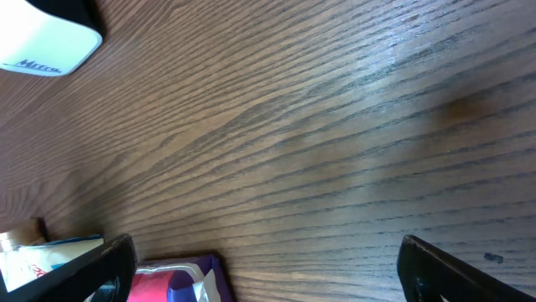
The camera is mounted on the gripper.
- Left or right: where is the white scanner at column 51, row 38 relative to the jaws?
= left
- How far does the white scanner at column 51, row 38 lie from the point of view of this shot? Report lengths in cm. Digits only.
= 20.7
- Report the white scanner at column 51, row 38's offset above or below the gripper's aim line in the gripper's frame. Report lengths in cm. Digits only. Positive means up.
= 6.3
